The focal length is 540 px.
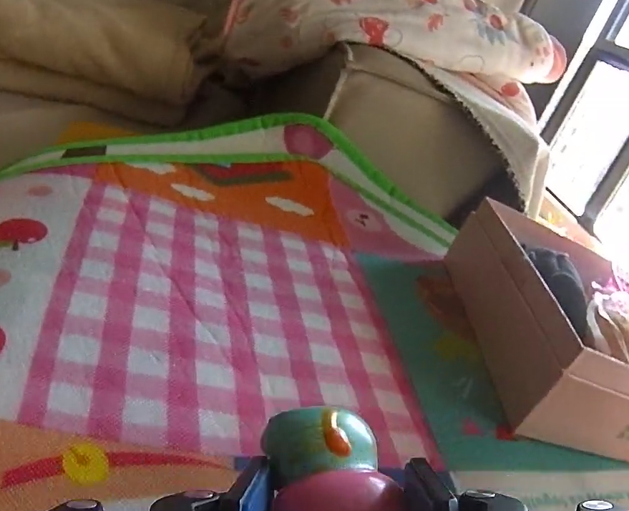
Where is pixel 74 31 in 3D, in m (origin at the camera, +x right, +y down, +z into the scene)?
(-0.284, -0.278, 0.556)

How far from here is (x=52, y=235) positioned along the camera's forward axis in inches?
10.40

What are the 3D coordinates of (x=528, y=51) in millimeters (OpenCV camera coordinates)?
(244, -247, 562)

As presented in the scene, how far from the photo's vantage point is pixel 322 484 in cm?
11.8

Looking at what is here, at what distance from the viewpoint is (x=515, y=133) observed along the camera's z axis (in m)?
0.489

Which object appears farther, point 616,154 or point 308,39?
point 616,154

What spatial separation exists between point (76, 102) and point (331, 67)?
324 millimetres

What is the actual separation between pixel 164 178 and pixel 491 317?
247 millimetres

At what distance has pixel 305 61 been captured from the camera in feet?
1.805

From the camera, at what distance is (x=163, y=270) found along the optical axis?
0.281m

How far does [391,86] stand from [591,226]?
8.595ft

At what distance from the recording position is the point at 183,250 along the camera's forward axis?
1.007 ft

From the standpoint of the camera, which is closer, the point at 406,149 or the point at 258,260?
the point at 258,260

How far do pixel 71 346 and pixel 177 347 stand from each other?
0.050 meters

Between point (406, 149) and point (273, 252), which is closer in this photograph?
point (273, 252)

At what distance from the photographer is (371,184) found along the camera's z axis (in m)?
0.510

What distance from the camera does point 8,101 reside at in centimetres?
55.6

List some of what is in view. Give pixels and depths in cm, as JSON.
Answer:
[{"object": "colourful play mat", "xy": [191, 299], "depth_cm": 27.2}, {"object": "box", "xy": [584, 354], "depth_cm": 25.2}]
